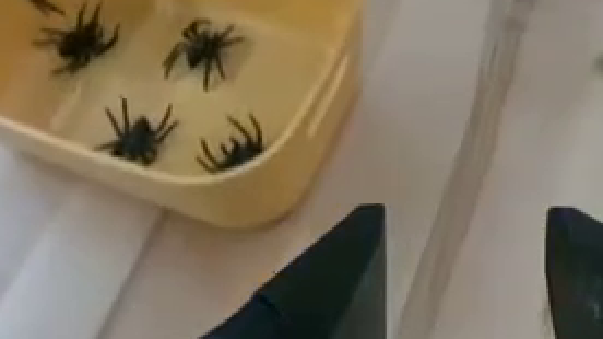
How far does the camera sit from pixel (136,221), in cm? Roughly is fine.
27

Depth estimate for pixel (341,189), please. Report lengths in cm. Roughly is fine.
26

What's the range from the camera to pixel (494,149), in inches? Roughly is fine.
10

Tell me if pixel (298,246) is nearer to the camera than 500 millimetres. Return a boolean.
True

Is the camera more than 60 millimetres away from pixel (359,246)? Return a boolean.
True

